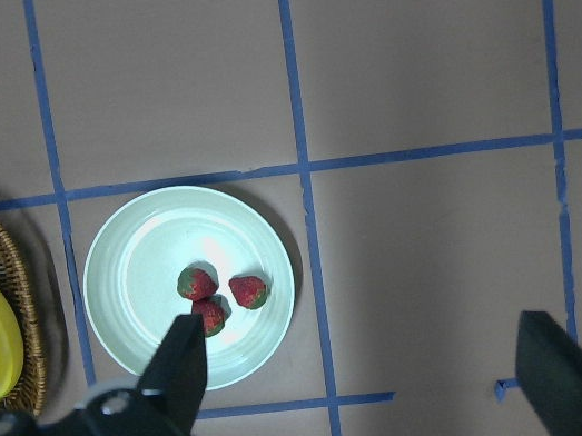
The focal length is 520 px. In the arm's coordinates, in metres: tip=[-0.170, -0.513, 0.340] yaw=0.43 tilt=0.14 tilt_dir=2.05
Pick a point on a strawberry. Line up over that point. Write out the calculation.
Strawberry: pixel (250, 293)
Going straight down, the gripper lands at: (346, 217)
Offset right in the image: about -0.088 m
Offset up in the image: about -0.065 m
Image right, in the arm's axes = (cos(yaw), sin(yaw)) = (cos(0.43), sin(0.43)) = (0.909, 0.417)
Image up, in the arm's axes = (-sin(yaw), cos(yaw)) = (-0.417, 0.909)
Move = offset right * image right + offset up * image up = -0.088 * (0.909, 0.417) + (-0.065) * (-0.417, 0.909) = (-0.053, -0.096) m
Goal = tip + move = (-0.170, -0.513) + (-0.053, -0.096) = (-0.223, -0.609) m
Distance to move = sqrt((-0.053)^2 + (-0.096)^2) = 0.110 m
Lined up before the move (within 0.02 m)? 0.110 >= 0.02, so no
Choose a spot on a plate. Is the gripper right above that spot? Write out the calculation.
Plate: pixel (174, 227)
Going straight down, the gripper lands at: (346, 217)
Offset right in the image: about -0.164 m
Offset up in the image: about -0.006 m
Image right, in the arm's axes = (cos(yaw), sin(yaw)) = (cos(0.43), sin(0.43)) = (0.909, 0.417)
Image up, in the arm's axes = (-sin(yaw), cos(yaw)) = (-0.417, 0.909)
Move = offset right * image right + offset up * image up = -0.164 * (0.909, 0.417) + (-0.006) * (-0.417, 0.909) = (-0.147, -0.074) m
Goal = tip + move = (-0.170, -0.513) + (-0.147, -0.074) = (-0.317, -0.587) m
Distance to move = sqrt((-0.147)^2 + (-0.074)^2) = 0.165 m
Lined up (within 0.02 m)? 0.165 >= 0.02, so no
